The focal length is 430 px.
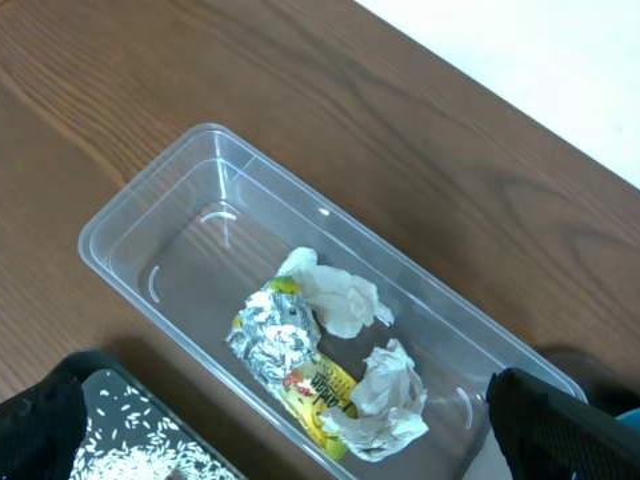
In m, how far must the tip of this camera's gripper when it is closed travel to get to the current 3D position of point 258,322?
0.229

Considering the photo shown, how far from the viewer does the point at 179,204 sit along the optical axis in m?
0.339

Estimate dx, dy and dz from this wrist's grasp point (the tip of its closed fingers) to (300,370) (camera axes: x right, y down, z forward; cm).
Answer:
(-0.6, 6.3, 22.9)

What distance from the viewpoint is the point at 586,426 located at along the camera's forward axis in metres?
0.070

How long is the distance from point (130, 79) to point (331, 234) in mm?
278

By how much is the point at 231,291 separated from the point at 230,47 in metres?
0.273

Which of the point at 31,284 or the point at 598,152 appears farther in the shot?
the point at 598,152

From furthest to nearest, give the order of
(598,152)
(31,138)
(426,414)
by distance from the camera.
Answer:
(598,152), (31,138), (426,414)

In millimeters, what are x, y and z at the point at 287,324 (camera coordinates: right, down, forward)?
(-24, 61, 311)

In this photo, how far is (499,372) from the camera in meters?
0.324

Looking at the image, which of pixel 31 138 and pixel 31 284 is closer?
pixel 31 284

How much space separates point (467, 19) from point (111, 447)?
1.674 feet

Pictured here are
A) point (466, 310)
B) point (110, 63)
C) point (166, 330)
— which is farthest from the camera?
point (110, 63)

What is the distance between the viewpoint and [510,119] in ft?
1.605

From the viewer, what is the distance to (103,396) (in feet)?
1.010

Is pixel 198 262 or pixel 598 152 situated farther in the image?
pixel 598 152

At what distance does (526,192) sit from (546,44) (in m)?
0.142

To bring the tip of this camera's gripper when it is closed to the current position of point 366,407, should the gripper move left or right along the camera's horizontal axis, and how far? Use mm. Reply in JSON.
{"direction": "right", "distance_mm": 42}

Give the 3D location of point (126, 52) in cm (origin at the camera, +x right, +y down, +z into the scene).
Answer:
(-20.4, -19.7, 43.8)

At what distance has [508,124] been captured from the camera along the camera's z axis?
486 millimetres

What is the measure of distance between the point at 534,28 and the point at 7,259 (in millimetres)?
521

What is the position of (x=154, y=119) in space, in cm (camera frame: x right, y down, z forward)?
(-16.3, -11.9, 41.3)

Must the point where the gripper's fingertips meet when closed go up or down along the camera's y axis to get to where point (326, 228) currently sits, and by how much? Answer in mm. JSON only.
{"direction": "up", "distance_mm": 42}

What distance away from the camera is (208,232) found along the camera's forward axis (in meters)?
0.379

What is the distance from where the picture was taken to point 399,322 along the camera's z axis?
0.361 m

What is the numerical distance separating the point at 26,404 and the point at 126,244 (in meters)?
0.252

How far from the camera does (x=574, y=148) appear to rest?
48.8cm
